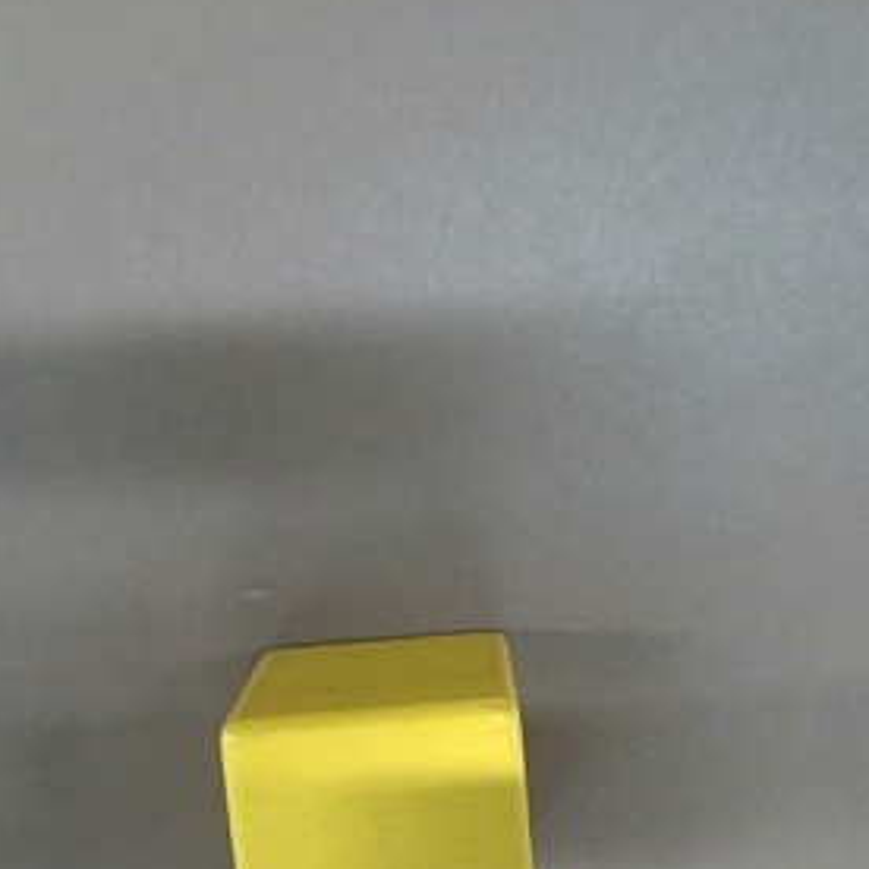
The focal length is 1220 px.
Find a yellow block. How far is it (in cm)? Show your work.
Location: (376, 754)
Edge pixels: (232, 827), (524, 802)
Span in the image = sqrt((524 - 232)^2 + (827 - 802)^2) = 293 px
True span ≈ 5.0 cm
Depth = focal length * true span / span in the image = 1220 * 5.0 / 293 = 20.8 cm
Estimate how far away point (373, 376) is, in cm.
24.2
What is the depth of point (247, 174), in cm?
23.7
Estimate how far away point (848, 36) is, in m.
0.232
